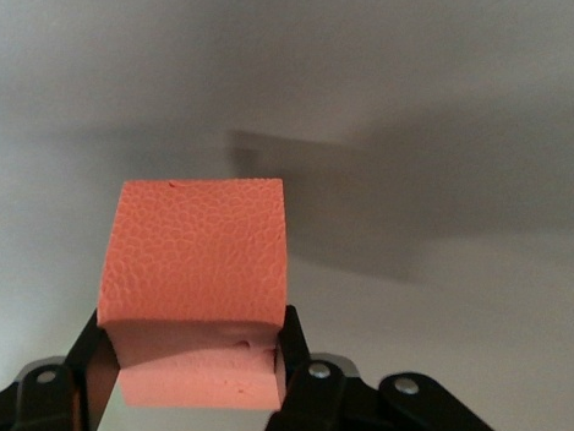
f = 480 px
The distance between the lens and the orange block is 150 millimeters.
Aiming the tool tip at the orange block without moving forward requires 0 millimeters to the left and 27 millimeters up.
